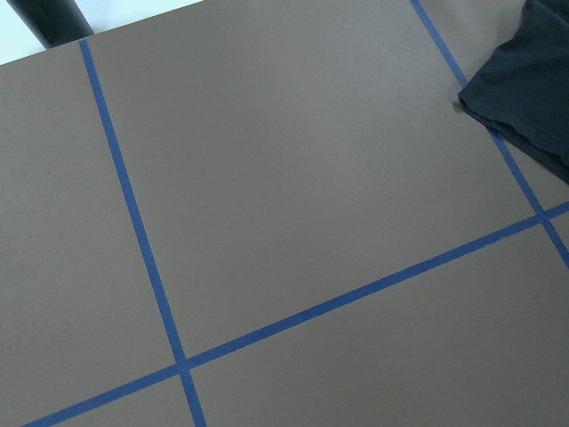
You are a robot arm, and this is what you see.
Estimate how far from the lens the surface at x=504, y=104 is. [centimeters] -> 47.4
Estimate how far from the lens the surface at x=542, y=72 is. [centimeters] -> 48.7
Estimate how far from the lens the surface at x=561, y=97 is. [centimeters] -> 47.9
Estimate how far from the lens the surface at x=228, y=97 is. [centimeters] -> 47.9
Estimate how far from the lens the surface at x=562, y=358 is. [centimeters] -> 40.2
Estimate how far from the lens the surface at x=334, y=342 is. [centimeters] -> 40.5
